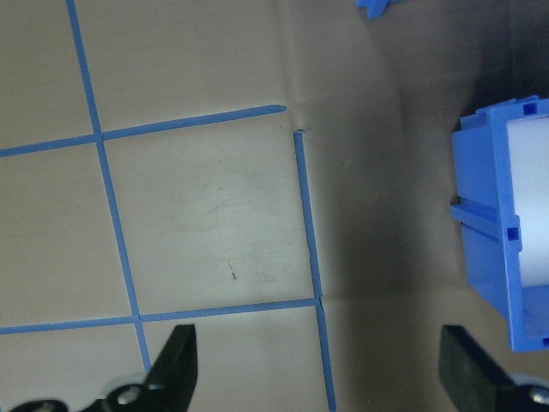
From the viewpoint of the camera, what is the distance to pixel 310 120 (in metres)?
0.451

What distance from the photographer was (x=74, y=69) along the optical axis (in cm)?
46.8

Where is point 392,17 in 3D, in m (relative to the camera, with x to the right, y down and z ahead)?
(0.122, -0.201, 0.423)

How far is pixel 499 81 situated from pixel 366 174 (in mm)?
169

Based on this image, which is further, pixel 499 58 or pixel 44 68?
pixel 44 68

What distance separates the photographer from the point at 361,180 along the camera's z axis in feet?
1.501

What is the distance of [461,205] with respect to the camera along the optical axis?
1.408 ft

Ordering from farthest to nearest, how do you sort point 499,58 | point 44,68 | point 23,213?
point 23,213
point 44,68
point 499,58

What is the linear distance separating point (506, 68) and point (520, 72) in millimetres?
15

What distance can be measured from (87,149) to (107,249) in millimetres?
127

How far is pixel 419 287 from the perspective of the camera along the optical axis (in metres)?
0.473

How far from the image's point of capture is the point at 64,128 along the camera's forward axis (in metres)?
0.482

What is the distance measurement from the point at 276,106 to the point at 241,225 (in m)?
0.146

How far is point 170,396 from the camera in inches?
4.43

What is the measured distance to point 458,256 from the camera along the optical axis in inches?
18.17

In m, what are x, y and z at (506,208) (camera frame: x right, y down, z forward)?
(0.185, 0.001, 0.322)

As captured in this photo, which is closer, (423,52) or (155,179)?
(423,52)

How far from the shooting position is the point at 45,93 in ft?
1.563

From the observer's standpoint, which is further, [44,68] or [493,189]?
[44,68]

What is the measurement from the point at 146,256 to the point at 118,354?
0.147 m

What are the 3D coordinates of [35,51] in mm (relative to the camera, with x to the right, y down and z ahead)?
(-287, -184, 468)

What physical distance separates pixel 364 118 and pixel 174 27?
0.237 m

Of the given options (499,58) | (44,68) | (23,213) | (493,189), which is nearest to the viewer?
(493,189)
